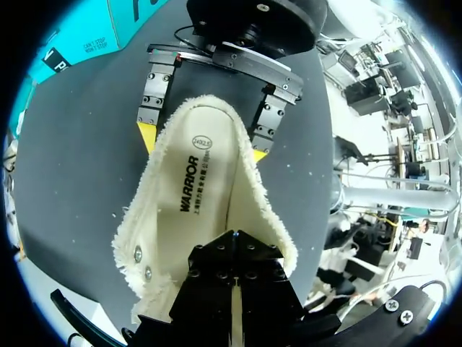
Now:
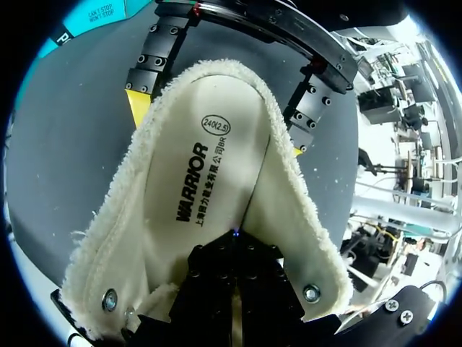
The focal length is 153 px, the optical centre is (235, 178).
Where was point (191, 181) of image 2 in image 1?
[188, 182]
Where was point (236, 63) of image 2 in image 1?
[211, 97]
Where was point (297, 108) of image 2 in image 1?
[258, 122]
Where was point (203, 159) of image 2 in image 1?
[196, 166]
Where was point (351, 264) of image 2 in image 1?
[355, 255]
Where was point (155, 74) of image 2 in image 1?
[157, 110]
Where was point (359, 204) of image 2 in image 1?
[351, 195]
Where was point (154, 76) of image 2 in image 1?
[157, 112]
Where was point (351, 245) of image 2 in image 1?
[350, 236]
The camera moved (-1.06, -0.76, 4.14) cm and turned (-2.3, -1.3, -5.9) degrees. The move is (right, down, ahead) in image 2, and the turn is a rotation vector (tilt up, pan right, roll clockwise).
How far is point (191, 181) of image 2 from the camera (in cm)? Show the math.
Same point in image 1: (188, 182)
Lens distortion: small
Without the rotation = (188, 182) rotated by (2.3, 1.3, 5.9) degrees = (192, 171)
Parallax in y = 171 − 181 = -10 px
Pixels from centre = 171 − 178 = -7 px
Depth = (focal length × move down − pixels from centre × move ahead) ÷ parallax = (153 × (-0.76) − (-7) × 4.14) ÷ (-10) = (-116.28 − (-28.98)) ÷ (-10) = -87.3 ÷ (-10) = 8.7 cm
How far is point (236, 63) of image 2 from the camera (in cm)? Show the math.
Same point in image 1: (211, 97)
Lens distortion: too large to triangulate
Depth by eye ≈ 6.9 cm
